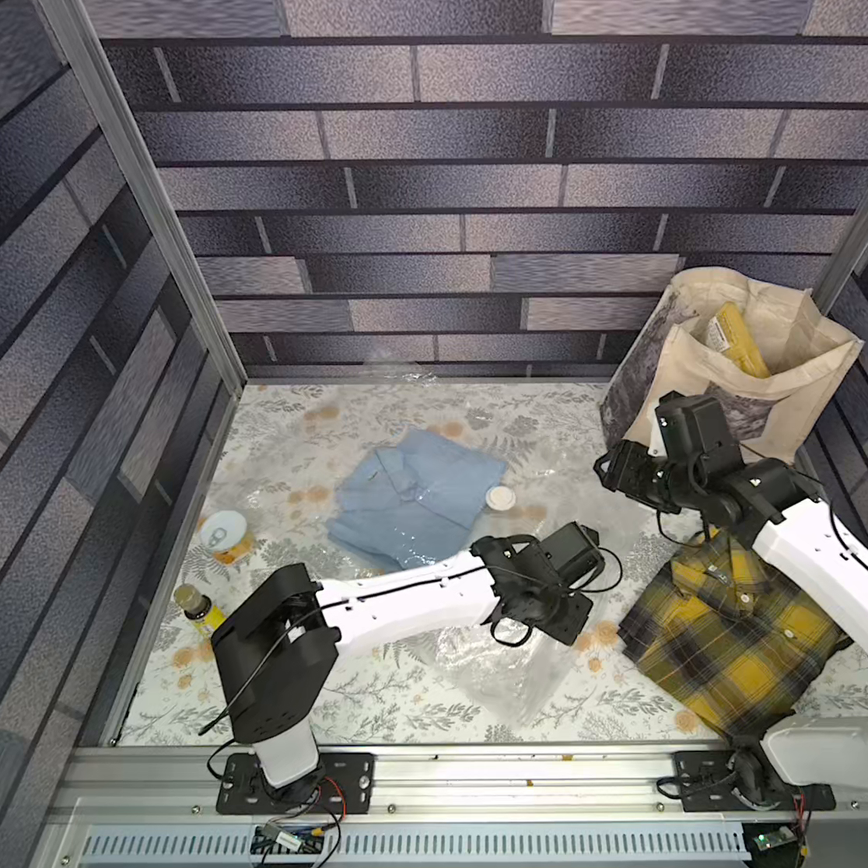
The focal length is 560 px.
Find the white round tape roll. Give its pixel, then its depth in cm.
(222, 531), 93.4 cm
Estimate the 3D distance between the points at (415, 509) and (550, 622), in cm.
38.1
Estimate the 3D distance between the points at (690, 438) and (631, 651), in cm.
40.4
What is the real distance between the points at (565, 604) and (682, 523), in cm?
39.8
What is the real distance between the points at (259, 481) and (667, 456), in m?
0.773
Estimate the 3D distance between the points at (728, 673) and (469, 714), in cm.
37.5
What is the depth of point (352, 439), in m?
1.151
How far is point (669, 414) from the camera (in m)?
0.602
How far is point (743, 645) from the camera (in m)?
0.817
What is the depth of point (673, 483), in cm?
63.7
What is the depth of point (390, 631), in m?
0.501
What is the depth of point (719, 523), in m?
0.552
